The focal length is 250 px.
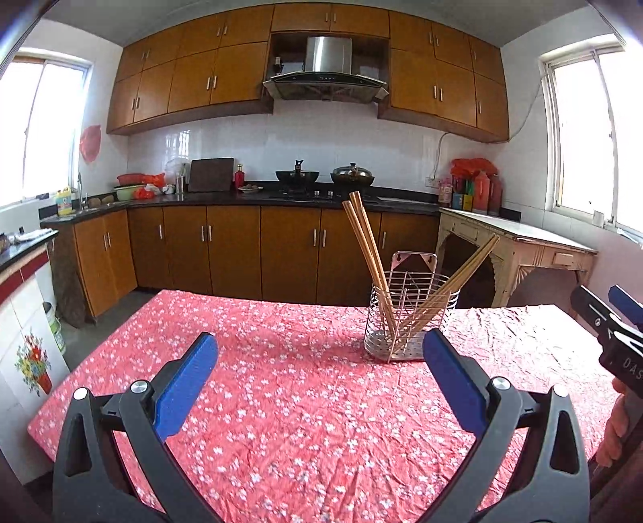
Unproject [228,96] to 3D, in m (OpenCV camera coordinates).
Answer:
(-0.669, -1.197, 1.420)

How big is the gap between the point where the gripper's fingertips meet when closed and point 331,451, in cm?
20.2

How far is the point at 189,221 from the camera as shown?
1.518m

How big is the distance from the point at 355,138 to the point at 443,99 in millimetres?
816

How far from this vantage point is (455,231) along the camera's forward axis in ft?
4.113

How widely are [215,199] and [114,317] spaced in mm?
1138

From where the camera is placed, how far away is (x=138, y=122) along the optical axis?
4.778 feet

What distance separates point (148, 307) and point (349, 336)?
44.3 cm

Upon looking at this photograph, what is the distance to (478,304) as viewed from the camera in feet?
3.917

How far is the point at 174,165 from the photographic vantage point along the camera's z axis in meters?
1.874

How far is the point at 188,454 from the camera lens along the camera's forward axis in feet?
0.607

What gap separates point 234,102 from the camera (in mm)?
1449

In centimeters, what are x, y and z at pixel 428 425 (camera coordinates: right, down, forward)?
(14.0, 21.4, 25.0)

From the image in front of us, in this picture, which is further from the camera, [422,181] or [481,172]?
[422,181]

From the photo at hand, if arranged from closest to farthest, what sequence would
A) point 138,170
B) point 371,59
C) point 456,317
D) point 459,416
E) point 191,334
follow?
point 459,416
point 191,334
point 456,317
point 371,59
point 138,170

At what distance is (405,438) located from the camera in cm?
23.5

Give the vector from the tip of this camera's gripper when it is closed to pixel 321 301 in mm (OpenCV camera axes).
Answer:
(2, 240, 1581)

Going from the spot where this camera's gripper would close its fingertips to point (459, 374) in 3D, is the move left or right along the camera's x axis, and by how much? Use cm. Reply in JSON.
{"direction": "right", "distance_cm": 5.2}

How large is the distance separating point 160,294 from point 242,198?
45.52 inches

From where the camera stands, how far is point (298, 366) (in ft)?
1.196

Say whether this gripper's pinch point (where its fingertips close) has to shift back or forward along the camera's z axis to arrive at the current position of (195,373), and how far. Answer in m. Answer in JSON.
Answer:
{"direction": "back", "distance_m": 0.042}

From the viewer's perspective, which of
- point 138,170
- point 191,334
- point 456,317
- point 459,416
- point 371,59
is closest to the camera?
point 459,416

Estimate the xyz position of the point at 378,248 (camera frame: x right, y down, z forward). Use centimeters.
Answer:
(37.1, -8.2, 158.0)

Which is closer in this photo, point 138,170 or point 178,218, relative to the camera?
point 178,218

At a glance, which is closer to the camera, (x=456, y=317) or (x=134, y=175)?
(x=456, y=317)

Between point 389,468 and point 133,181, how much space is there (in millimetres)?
2497

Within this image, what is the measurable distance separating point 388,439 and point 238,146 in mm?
2201
